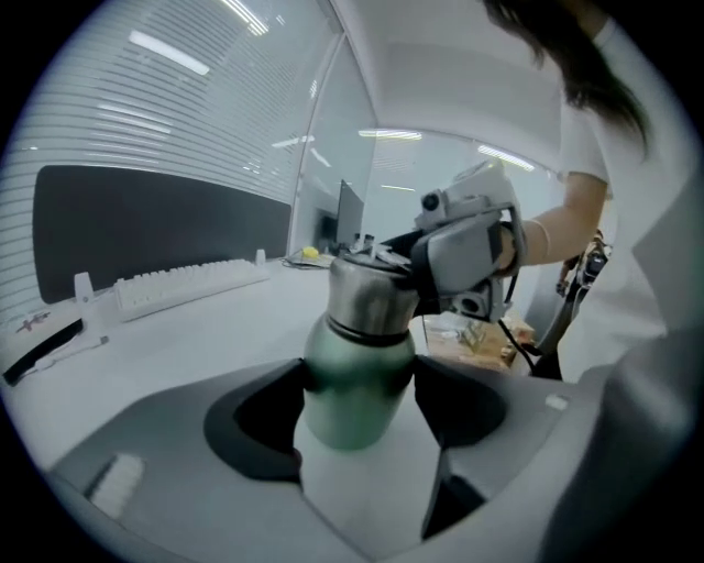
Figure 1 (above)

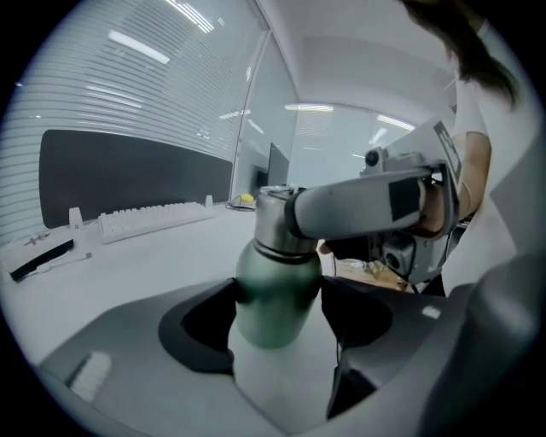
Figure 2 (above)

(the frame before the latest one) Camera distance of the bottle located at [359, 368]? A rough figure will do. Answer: Approximately 8 centimetres
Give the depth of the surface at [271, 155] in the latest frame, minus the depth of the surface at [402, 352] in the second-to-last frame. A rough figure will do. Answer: 81 centimetres
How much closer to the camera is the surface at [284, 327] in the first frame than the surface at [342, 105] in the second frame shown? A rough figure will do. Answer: 121 centimetres
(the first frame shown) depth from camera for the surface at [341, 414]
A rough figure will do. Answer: Approximately 9 centimetres
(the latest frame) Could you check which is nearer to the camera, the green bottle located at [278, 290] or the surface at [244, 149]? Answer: The green bottle located at [278, 290]
